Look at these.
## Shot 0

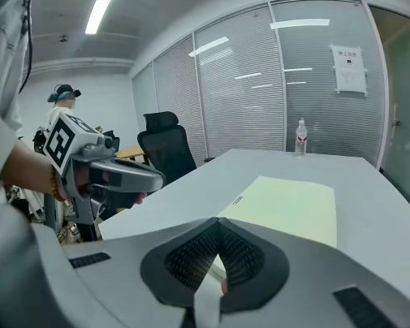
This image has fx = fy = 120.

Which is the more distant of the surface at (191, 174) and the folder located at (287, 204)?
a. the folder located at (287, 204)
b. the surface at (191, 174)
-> b.
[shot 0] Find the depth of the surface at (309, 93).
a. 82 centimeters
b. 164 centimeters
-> a.
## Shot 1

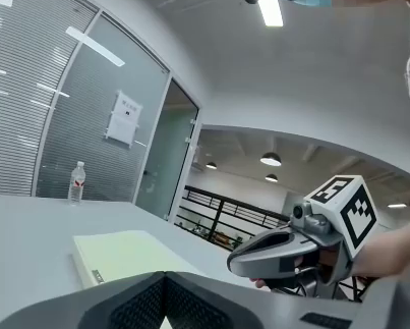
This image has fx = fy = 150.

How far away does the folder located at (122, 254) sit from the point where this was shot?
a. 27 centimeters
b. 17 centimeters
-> a.
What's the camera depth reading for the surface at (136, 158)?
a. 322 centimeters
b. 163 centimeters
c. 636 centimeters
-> b.
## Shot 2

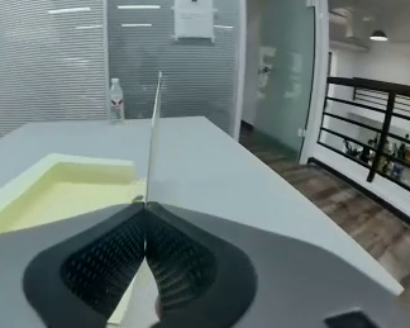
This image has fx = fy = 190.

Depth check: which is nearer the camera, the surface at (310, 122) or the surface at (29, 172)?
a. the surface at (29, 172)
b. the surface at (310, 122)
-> a.
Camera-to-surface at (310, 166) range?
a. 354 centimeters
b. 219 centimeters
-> b.
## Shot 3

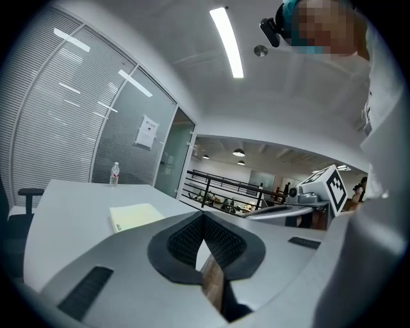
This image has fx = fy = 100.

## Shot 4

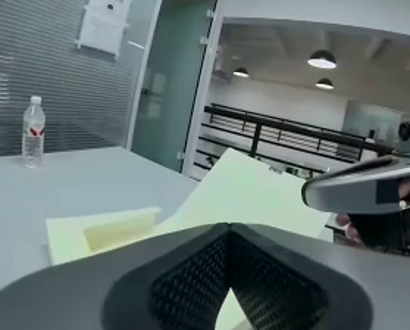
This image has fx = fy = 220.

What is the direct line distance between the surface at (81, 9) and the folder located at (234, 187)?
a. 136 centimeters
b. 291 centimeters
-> a.
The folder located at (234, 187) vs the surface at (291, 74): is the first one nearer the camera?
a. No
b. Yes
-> b.
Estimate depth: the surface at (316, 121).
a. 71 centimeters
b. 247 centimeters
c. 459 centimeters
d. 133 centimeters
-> c.
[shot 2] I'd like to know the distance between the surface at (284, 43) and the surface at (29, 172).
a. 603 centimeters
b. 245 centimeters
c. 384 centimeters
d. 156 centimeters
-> b.
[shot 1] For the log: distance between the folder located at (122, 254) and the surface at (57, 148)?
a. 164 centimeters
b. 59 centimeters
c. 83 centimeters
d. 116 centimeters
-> d.
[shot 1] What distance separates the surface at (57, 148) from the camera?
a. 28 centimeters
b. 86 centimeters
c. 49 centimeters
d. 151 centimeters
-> b.
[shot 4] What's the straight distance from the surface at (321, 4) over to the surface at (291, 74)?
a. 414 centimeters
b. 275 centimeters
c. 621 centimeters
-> b.
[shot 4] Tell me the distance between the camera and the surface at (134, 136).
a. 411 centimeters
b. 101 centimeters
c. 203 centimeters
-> c.
